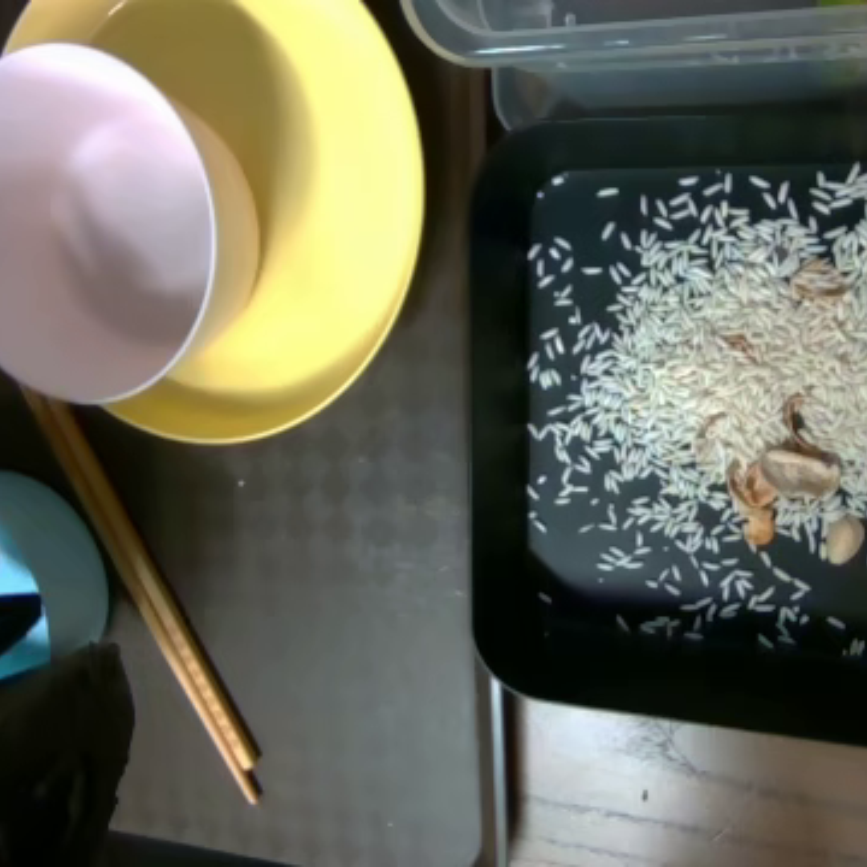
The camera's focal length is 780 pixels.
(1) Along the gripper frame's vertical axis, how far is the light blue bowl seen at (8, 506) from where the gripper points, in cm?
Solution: Shift 8.6 centimeters down.
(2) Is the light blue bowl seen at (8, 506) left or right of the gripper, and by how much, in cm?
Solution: Something like 20.1 centimeters left.
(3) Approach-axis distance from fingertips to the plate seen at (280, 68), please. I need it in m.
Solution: About 0.239 meters along the axis.
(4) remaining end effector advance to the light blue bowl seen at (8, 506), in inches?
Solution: About 7.8 inches along the axis.
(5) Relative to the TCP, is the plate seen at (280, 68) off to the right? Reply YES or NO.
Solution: NO
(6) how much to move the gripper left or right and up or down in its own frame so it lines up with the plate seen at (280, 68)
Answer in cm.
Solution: Shift 8.4 centimeters left and 7.3 centimeters up.
